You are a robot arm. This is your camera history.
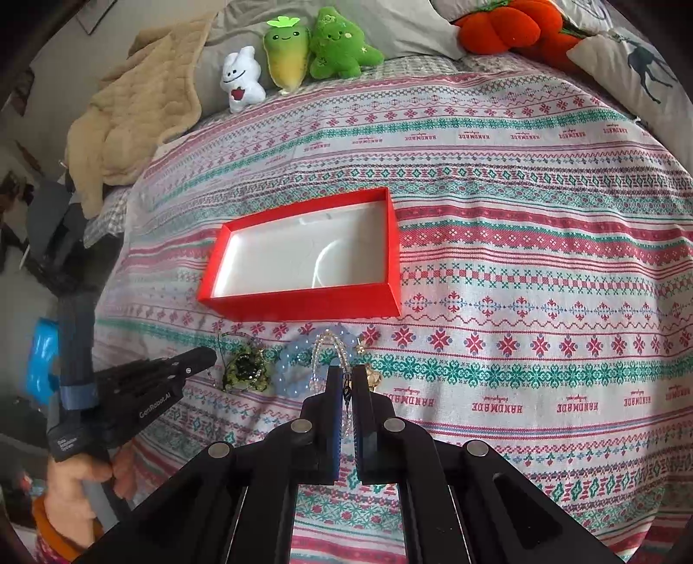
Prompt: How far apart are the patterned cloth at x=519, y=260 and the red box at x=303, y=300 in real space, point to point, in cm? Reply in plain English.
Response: About 18.8 centimetres.

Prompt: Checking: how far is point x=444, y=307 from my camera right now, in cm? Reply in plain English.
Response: It's about 20.2 centimetres away.

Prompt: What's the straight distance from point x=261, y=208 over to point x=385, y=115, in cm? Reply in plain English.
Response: They're about 21.8 centimetres apart.

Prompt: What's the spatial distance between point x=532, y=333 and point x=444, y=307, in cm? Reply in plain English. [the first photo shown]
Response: It's about 7.7 centimetres.

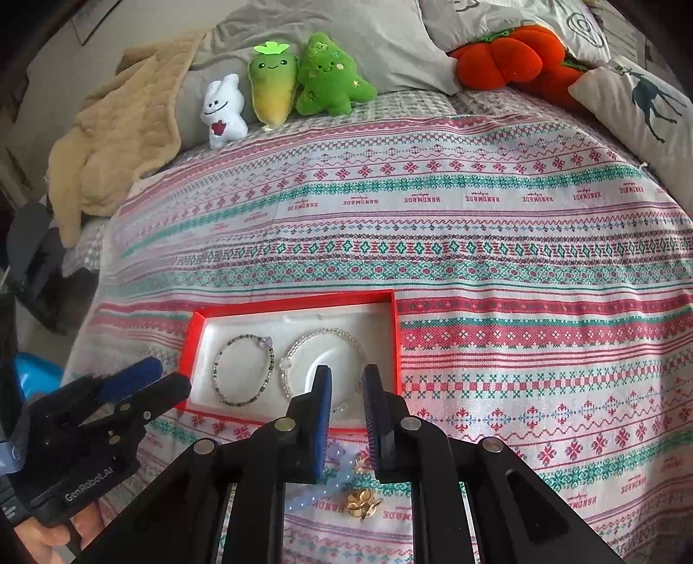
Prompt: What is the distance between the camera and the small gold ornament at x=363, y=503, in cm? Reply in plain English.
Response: 15.6 centimetres.

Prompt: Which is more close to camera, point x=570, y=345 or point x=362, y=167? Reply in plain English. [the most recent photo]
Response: point x=570, y=345

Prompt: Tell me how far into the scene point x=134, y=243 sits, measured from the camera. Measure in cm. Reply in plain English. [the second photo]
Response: Looks like 42.4 centimetres.

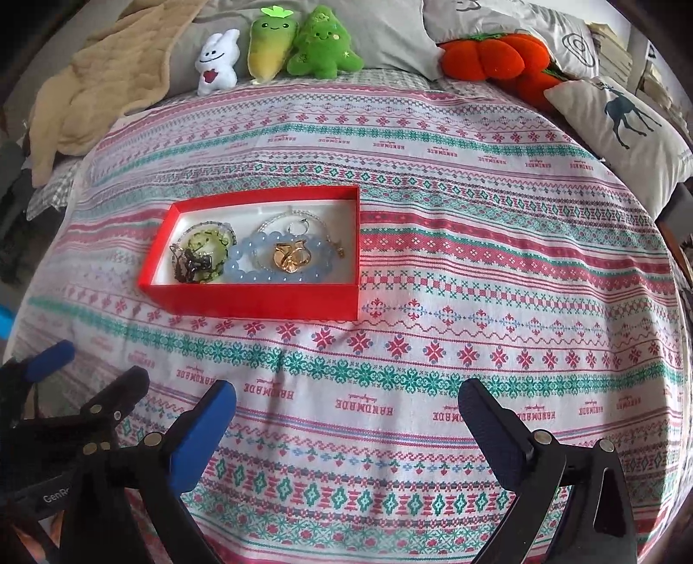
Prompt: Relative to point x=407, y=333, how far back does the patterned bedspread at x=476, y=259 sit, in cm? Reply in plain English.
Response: Approximately 3.0 centimetres.

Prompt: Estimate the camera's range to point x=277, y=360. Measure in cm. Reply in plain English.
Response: Somewhere near 19.5 centimetres.

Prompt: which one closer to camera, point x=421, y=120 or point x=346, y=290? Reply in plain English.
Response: It's point x=346, y=290.

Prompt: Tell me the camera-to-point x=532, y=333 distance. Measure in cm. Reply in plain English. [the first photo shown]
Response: 17.2 centimetres or so.

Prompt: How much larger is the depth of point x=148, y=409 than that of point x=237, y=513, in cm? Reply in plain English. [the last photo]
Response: Estimated 4.0 centimetres.

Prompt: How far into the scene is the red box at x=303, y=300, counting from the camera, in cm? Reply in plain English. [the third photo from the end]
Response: Around 20.1 centimetres.

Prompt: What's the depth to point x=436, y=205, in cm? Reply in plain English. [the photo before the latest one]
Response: It's 27.2 centimetres away.

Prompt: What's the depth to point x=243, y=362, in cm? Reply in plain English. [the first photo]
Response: The depth is 24.2 centimetres.

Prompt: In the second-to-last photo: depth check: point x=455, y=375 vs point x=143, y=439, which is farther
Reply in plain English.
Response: Farther: point x=143, y=439

